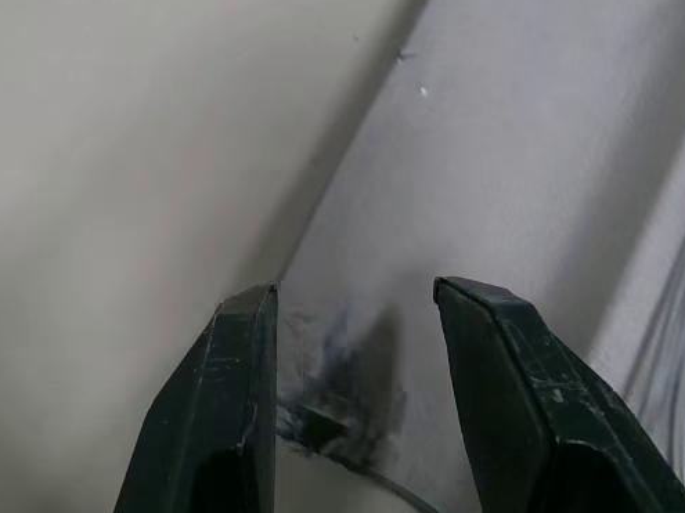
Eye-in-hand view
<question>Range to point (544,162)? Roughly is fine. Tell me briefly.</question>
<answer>Measured from the camera, point (544,162) is 0.13 m away.</answer>
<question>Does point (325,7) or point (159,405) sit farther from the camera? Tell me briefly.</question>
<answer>Depth comparison of point (325,7) and point (159,405): the farther is point (325,7).</answer>
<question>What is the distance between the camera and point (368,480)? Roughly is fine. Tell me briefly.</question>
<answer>Relative to the camera, point (368,480) sits at a depth of 0.11 m.</answer>
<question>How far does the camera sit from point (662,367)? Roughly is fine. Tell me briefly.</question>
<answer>In this image, the depth of point (662,367) is roughly 0.11 m.</answer>
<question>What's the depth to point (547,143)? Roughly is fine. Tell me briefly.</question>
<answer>The depth of point (547,143) is 0.13 m.</answer>
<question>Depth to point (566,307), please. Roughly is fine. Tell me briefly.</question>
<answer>The camera is separated from point (566,307) by 0.12 m.</answer>
